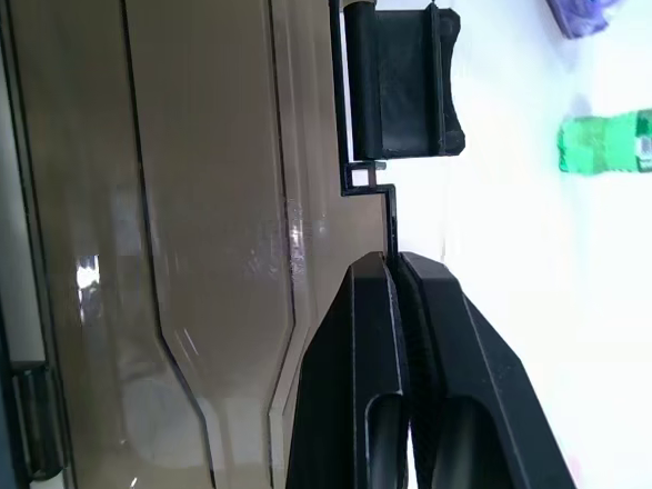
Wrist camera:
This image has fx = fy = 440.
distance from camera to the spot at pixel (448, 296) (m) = 0.071
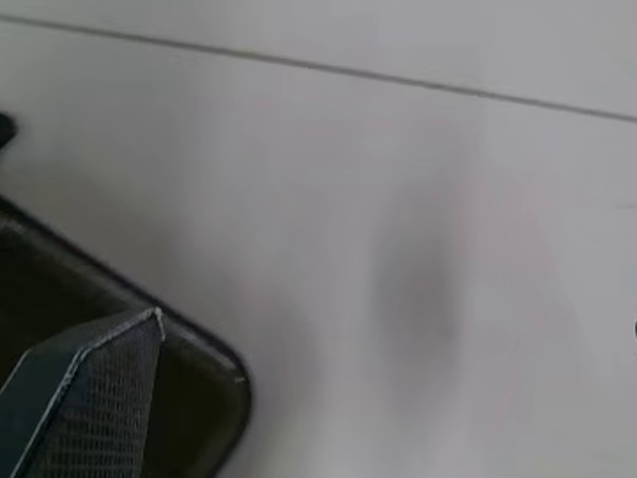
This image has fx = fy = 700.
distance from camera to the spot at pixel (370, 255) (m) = 0.171
